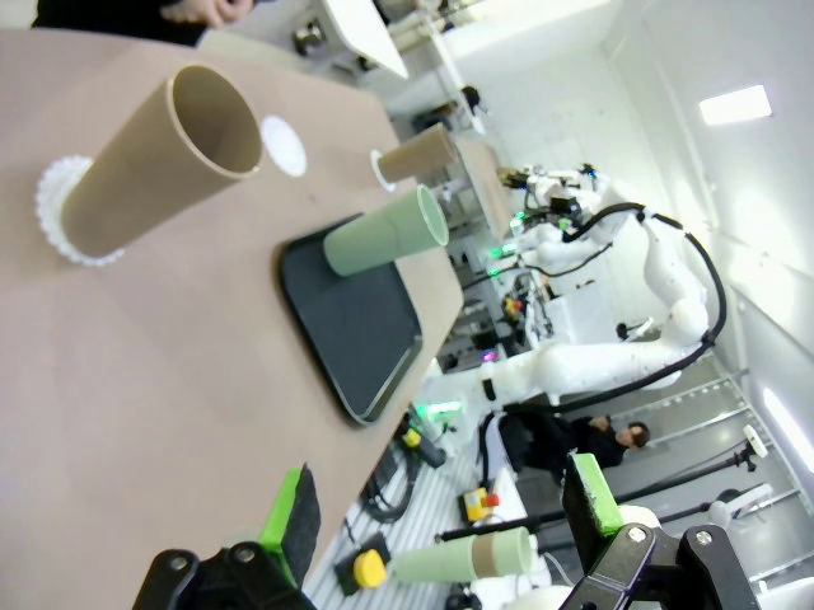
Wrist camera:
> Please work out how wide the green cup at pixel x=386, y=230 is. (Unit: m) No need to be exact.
0.07 m
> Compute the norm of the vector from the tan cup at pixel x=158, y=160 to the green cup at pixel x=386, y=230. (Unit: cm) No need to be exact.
38 cm
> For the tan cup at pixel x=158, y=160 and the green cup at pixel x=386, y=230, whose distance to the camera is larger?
the green cup
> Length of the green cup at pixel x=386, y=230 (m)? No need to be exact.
0.17 m
